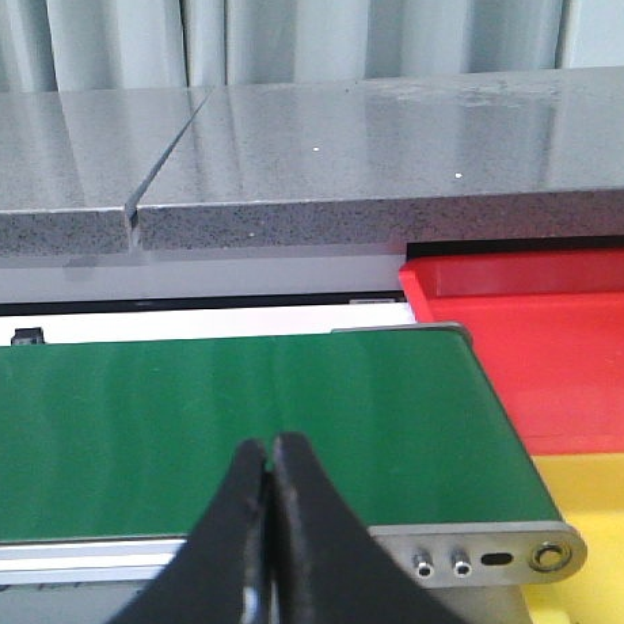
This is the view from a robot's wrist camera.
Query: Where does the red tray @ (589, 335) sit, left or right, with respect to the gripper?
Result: right
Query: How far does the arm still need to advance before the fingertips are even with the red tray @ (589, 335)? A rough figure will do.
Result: 0.36 m
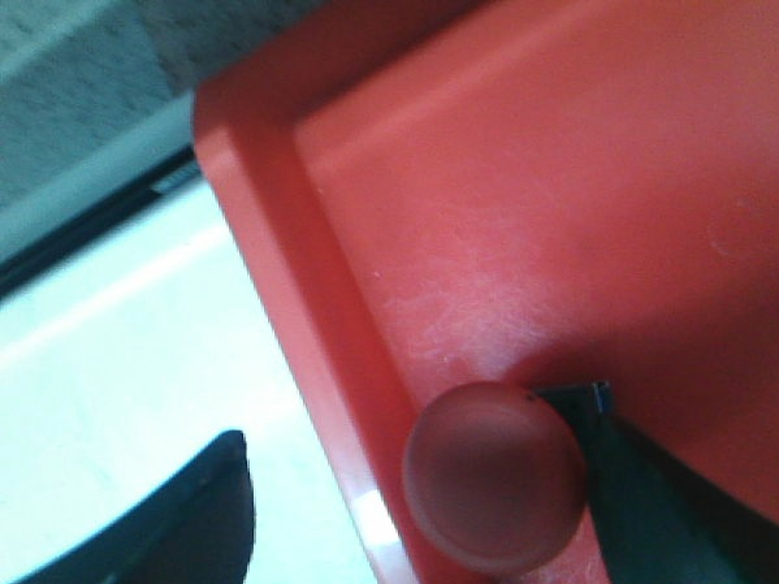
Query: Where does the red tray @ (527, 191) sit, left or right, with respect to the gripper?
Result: right
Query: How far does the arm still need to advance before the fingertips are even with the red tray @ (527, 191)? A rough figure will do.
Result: 0.11 m
